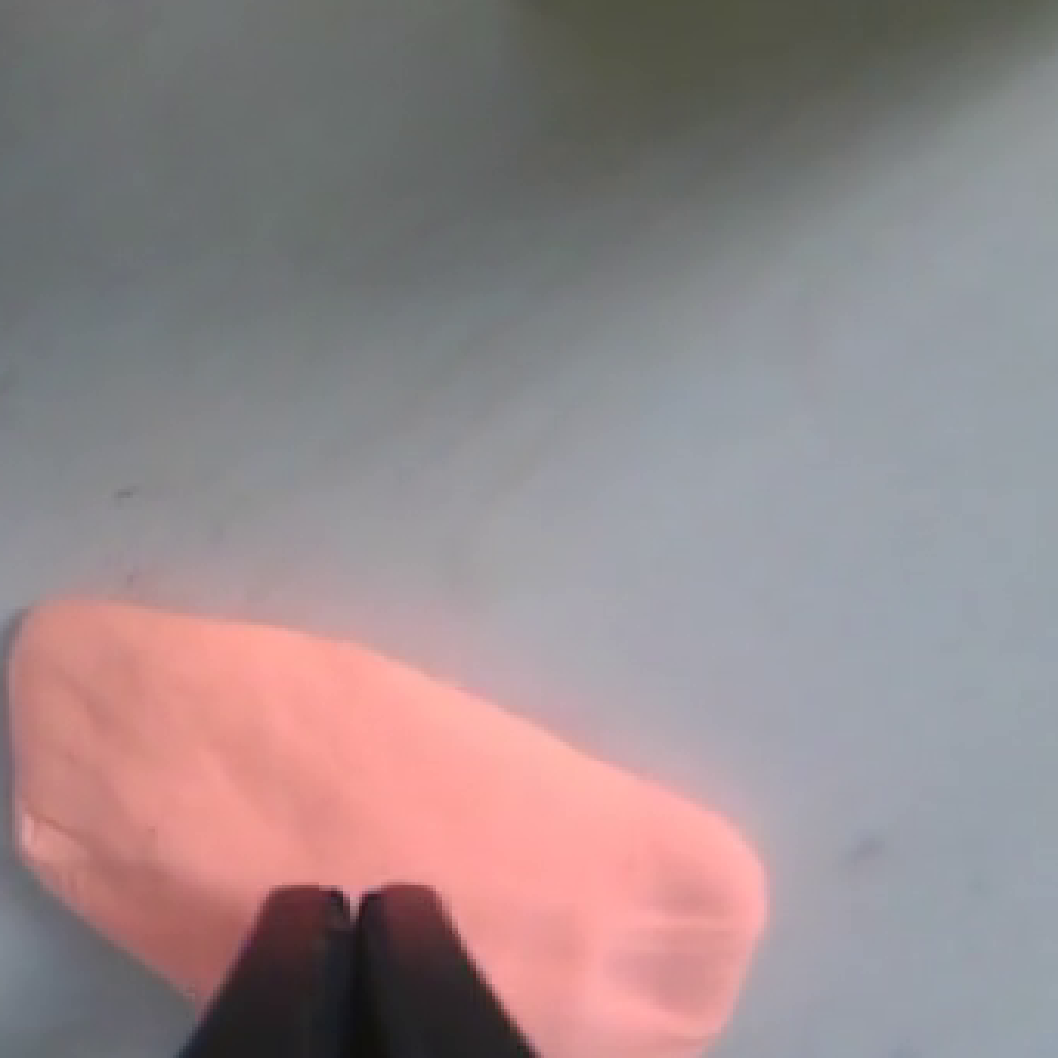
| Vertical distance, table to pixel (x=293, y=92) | 0.0in. |
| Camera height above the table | 5.2in. |
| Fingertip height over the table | 1.1in. |
